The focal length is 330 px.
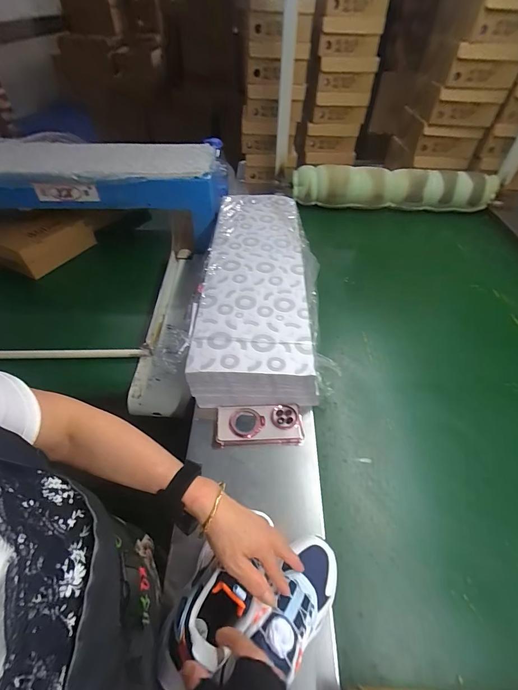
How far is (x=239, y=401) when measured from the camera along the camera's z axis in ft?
2.117

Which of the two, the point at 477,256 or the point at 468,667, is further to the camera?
the point at 477,256

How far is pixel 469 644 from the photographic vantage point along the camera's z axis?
0.448 metres

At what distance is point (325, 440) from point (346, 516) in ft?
0.446

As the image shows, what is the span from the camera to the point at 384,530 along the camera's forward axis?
544 millimetres

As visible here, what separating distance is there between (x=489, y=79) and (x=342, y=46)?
56.1cm

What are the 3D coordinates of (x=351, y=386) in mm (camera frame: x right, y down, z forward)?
(207, 92, 730)

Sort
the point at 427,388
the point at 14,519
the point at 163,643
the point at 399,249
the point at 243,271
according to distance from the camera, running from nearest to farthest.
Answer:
the point at 14,519
the point at 163,643
the point at 427,388
the point at 243,271
the point at 399,249

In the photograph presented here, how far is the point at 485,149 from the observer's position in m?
1.328

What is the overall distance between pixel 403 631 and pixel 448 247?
122.8 cm

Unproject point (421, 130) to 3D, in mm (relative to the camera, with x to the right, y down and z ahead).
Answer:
(672, -887, 1344)

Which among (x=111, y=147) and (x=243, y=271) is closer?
(x=243, y=271)

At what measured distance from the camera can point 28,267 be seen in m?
0.987

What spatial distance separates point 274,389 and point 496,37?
1.534 m

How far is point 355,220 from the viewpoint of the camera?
129.6cm

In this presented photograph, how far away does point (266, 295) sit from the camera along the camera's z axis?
29.67 inches

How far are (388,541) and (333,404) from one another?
0.263 m

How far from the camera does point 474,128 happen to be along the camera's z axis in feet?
4.188

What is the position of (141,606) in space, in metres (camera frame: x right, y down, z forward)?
(-0.116, 0.260, 0.323)

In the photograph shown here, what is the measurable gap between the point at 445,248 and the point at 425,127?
1.665ft

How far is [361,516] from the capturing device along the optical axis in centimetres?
55.8

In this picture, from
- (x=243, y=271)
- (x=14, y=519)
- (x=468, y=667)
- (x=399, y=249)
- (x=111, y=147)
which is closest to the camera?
(x=14, y=519)
